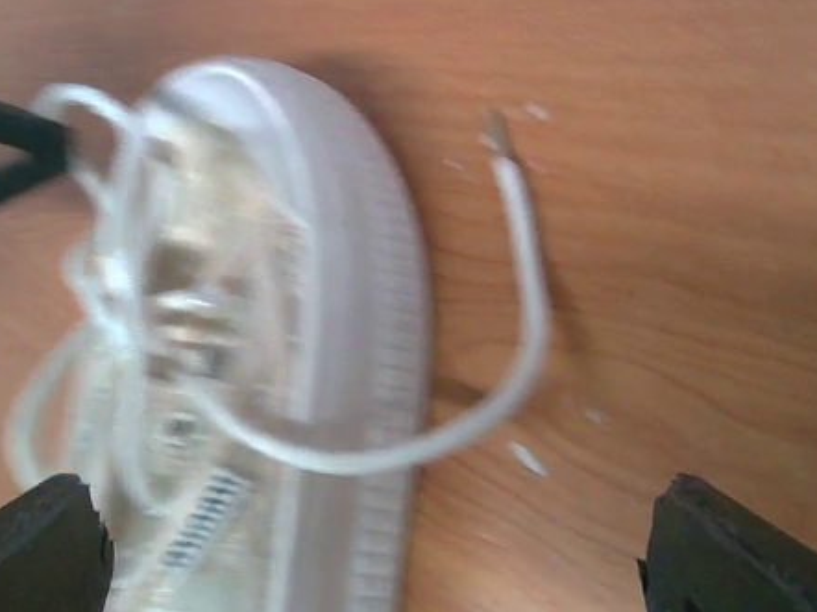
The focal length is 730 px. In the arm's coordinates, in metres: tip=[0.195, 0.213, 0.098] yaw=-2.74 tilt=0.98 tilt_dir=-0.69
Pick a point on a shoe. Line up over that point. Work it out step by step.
Shoe: pixel (246, 357)
Where the gripper would land: (596, 533)
Error right in the picture ≈ -0.062 m
Error up in the picture ≈ 0.037 m
Picture right, in the arm's axes = (cos(yaw), sin(yaw)) = (cos(-2.74), sin(-2.74)) = (-0.920, -0.391)
Picture up, in the arm's axes = (-sin(yaw), cos(yaw)) = (0.391, -0.920)
Move = error right × picture right + error up × picture up = -0.062 × (-0.920, -0.391) + 0.037 × (0.391, -0.920) = (0.072, -0.010) m
New position = tip + move = (0.195, 0.213) + (0.072, -0.010) = (0.267, 0.203) m
Length of the move = √(0.072² + (-0.010)²) = 0.073 m
Lined up already (within 0.02 m)? 0.073 ≥ 0.02, so no
